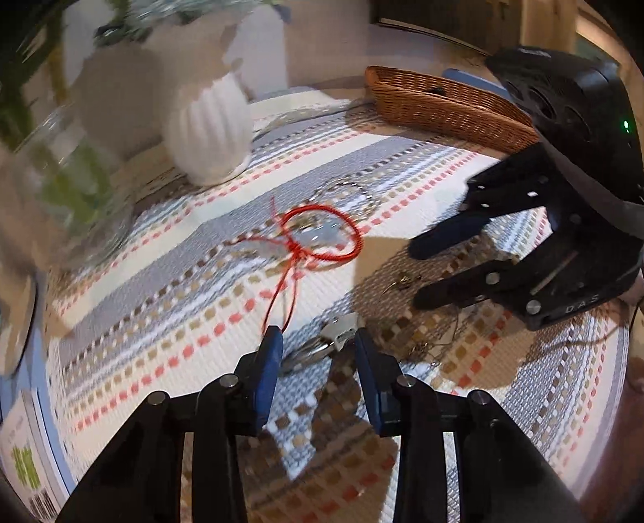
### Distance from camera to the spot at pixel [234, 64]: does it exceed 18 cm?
yes

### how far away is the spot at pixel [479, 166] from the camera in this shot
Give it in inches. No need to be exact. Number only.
10

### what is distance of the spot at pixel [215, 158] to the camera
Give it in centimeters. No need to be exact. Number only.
21

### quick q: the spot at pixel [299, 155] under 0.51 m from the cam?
yes

